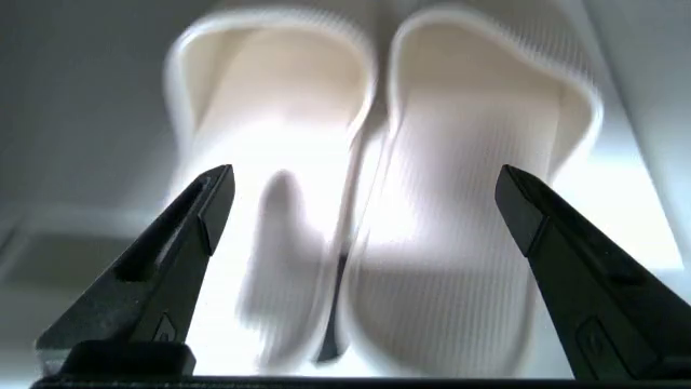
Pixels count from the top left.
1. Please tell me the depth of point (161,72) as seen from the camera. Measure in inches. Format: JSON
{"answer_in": 8.8}
